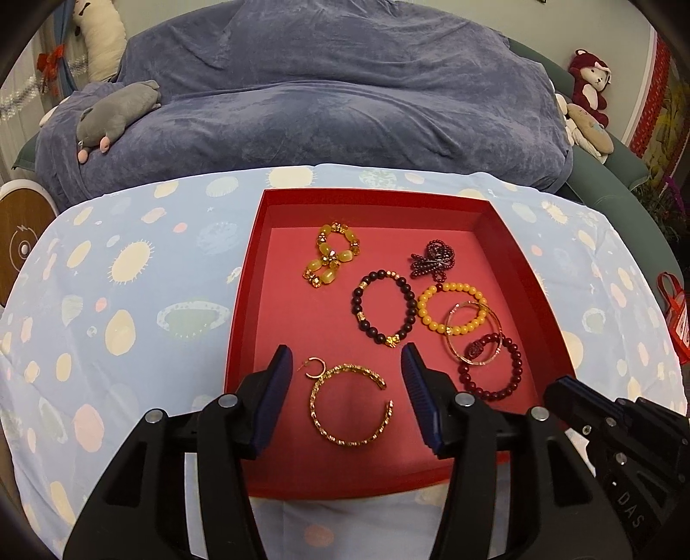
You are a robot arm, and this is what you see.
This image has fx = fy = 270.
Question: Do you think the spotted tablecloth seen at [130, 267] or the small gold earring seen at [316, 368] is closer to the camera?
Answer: small gold earring

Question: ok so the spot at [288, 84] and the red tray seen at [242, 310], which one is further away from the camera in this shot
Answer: spot at [288, 84]

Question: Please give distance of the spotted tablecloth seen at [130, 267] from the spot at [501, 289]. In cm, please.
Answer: 41

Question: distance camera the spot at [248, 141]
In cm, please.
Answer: 65

